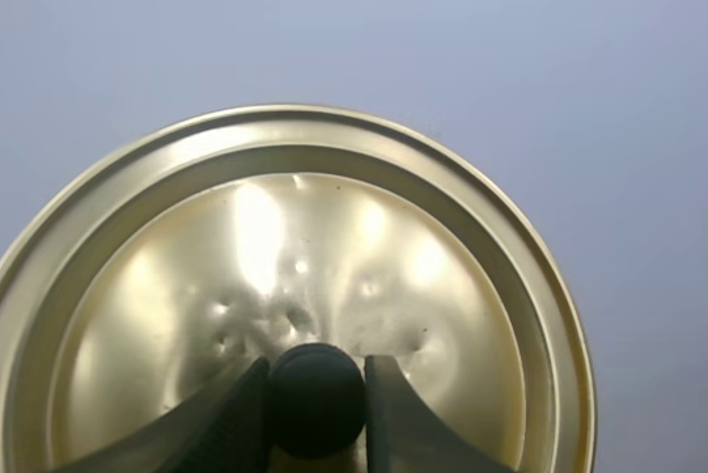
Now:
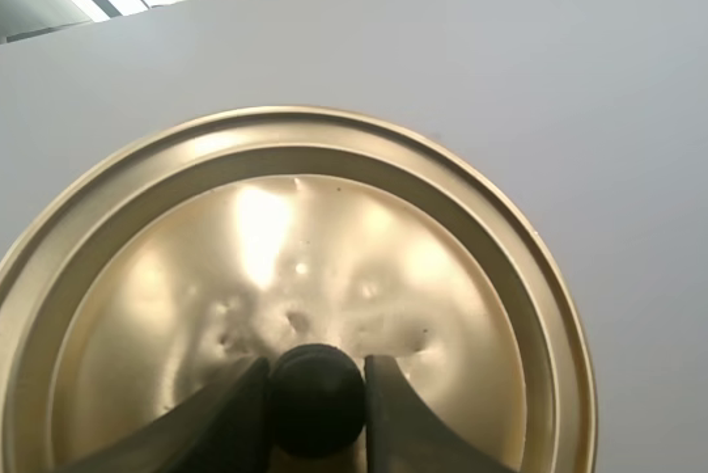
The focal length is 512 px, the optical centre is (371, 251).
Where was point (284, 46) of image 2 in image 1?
out of view
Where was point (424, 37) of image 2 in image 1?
out of view
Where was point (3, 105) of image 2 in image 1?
out of view
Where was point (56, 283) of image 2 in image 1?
moved
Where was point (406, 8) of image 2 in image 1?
out of view
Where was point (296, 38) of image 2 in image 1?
out of view
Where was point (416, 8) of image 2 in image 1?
out of view
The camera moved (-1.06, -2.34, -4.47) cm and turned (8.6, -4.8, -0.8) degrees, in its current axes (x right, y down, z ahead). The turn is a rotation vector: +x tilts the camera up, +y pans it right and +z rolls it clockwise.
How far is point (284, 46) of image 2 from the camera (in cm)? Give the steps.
In image 1: out of view, so can't triangulate
Estimated depth ≈ 34.2 cm
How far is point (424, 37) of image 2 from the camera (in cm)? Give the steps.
In image 1: out of view, so can't triangulate
Estimated depth ≈ 34.1 cm
